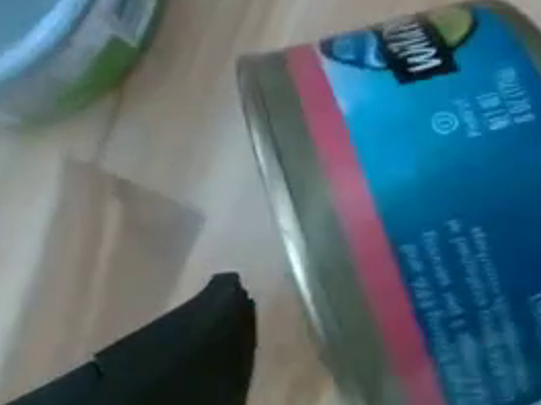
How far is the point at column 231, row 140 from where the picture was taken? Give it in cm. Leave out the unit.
16.9
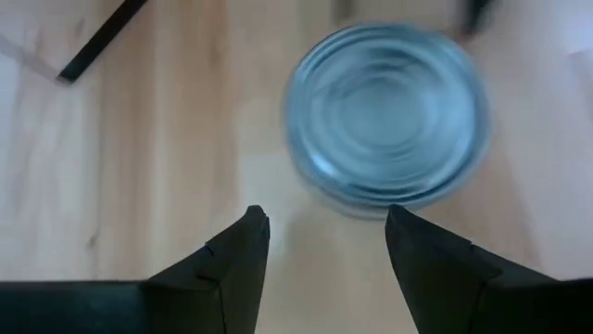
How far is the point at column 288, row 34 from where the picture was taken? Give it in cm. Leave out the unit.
16.9
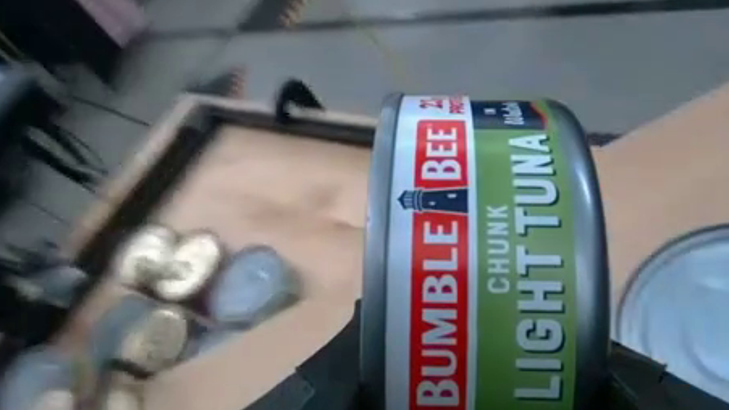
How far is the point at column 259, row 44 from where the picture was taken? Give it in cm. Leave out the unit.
313.0
